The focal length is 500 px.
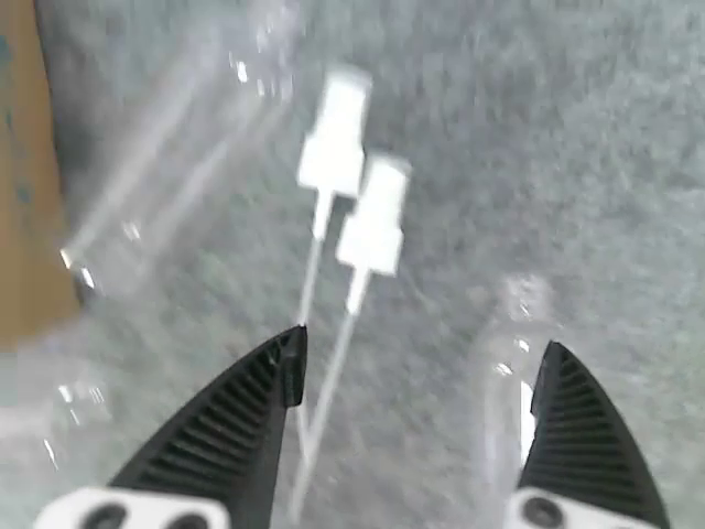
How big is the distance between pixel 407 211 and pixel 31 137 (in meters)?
0.136

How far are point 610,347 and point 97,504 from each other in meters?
0.198

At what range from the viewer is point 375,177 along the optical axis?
7.63 inches

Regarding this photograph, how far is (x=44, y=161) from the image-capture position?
178 mm

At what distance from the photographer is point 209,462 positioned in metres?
0.086

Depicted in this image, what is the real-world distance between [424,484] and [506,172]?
136 mm

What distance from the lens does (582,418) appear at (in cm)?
9.7

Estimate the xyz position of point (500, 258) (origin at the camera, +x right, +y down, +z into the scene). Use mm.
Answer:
(57, -3, 203)

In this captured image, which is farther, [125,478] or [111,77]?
[111,77]

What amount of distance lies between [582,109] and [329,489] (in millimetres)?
187

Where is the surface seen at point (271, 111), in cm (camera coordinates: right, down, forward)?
(-3.5, -6.0, 19.3)

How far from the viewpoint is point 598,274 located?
206 millimetres

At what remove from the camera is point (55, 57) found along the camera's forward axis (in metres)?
0.188

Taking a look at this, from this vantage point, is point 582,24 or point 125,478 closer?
point 125,478

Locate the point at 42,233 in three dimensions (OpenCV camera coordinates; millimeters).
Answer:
(-110, -11, 172)

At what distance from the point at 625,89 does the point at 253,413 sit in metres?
0.187

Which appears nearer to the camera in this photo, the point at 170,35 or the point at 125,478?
the point at 125,478

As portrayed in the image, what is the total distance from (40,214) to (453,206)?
151 mm

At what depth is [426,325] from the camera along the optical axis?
0.674 ft

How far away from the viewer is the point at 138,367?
0.665 ft

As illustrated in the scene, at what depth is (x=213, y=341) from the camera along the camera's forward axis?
20.2 centimetres
